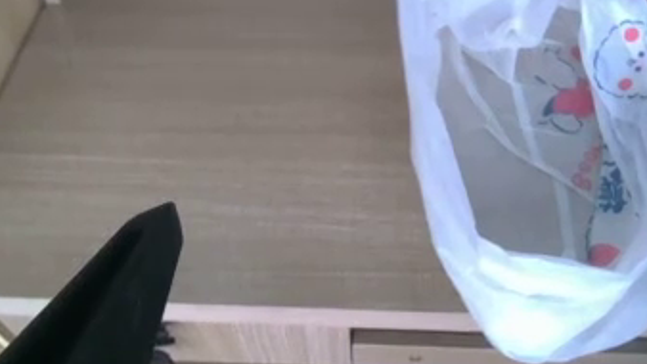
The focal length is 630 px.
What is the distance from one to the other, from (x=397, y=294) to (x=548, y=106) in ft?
0.74

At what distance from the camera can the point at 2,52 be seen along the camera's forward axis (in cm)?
59.4

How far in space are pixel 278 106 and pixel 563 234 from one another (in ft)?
0.85

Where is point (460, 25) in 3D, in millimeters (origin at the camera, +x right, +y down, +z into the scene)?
(117, -133, 561)

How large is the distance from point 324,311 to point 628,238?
22.1 centimetres

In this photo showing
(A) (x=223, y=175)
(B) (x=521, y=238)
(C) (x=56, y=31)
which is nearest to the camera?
(B) (x=521, y=238)

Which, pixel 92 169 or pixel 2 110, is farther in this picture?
pixel 2 110

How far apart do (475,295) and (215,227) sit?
8.13 inches

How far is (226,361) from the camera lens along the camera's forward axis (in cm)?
56.0

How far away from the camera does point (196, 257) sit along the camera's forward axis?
47.1 centimetres

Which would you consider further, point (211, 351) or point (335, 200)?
point (211, 351)

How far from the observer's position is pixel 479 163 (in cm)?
51.5

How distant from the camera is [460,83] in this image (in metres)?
0.56

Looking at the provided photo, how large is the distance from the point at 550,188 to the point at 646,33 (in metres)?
0.15

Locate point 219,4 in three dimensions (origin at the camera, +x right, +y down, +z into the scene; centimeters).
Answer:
(-10.2, -17.1, 65.5)

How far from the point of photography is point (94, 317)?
9.3 centimetres

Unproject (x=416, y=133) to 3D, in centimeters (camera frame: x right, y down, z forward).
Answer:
(5.9, -3.0, 41.2)

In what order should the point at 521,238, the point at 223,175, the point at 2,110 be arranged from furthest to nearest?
the point at 2,110 > the point at 223,175 > the point at 521,238

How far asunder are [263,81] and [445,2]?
171 millimetres

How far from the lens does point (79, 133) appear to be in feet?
1.81

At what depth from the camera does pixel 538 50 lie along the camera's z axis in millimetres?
583

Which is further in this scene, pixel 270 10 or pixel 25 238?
pixel 270 10

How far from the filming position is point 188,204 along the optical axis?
50.2 cm
